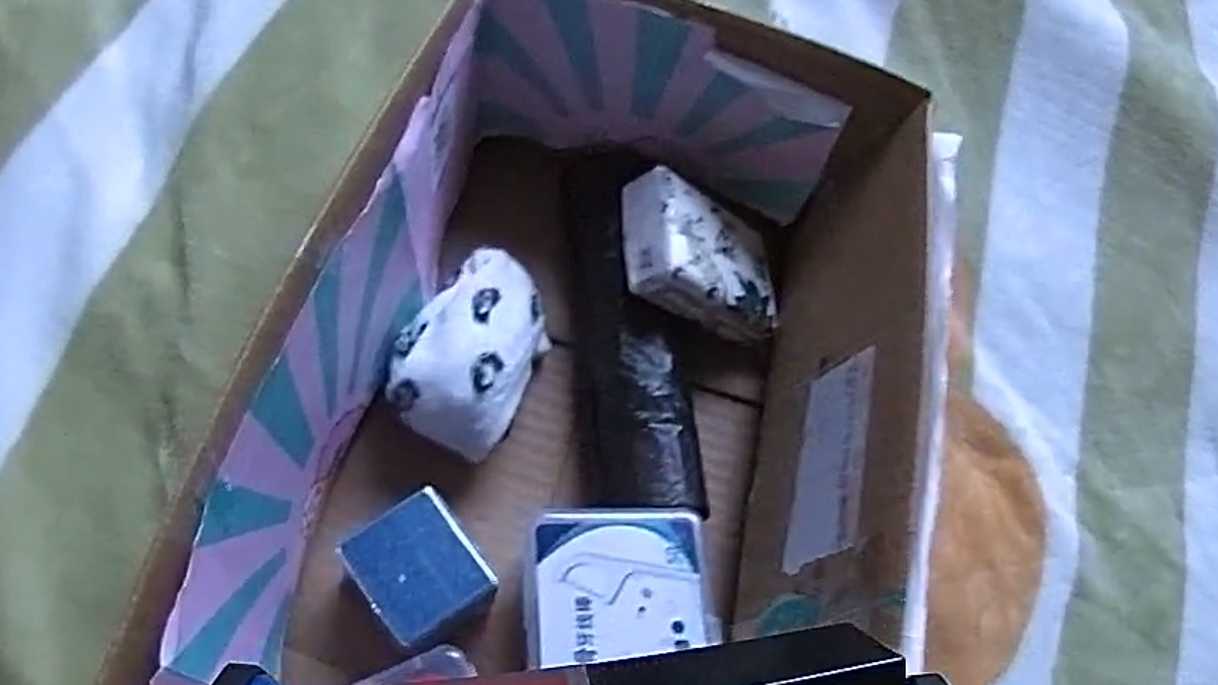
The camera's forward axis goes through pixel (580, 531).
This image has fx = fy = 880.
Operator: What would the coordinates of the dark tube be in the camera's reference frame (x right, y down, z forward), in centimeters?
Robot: (1.6, -3.6, 30.6)
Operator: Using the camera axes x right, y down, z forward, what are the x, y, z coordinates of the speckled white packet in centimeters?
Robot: (3.9, -7.1, 29.8)
